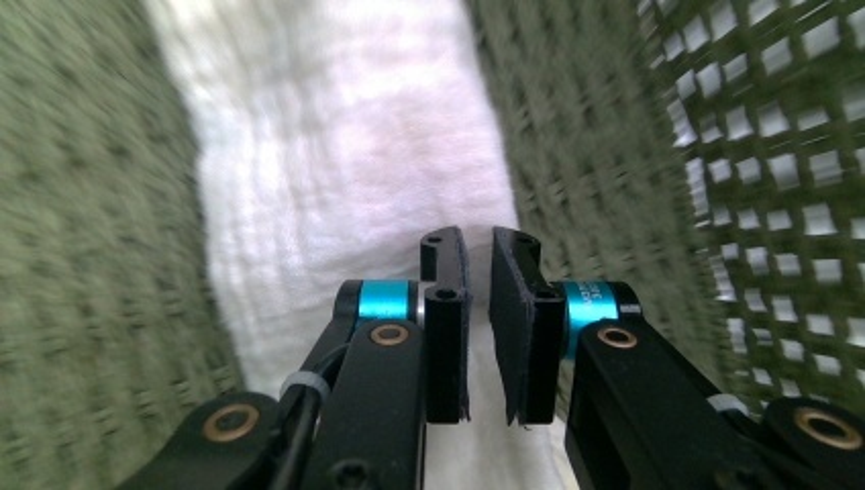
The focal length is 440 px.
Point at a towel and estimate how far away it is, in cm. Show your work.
Pixel: (337, 162)
Edge pixels: (210, 279), (512, 208)
Span in the image = sqrt((512 - 210)^2 + (279 - 208)^2) = 310 px
True span: about 8.9 cm
Depth = focal length * true span / span in the image = 440 * 8.9 / 310 = 12.6 cm
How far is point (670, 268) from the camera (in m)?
0.14
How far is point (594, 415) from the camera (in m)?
0.07
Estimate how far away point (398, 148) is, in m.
0.13
